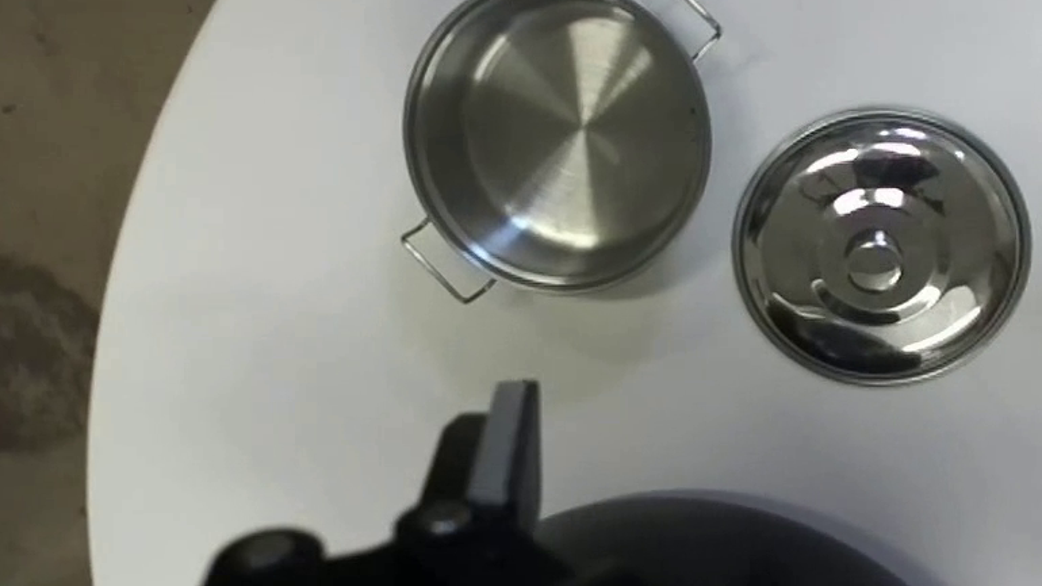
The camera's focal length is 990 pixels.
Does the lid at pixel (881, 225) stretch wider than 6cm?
yes

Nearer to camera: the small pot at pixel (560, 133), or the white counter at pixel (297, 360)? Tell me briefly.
The small pot is in front.

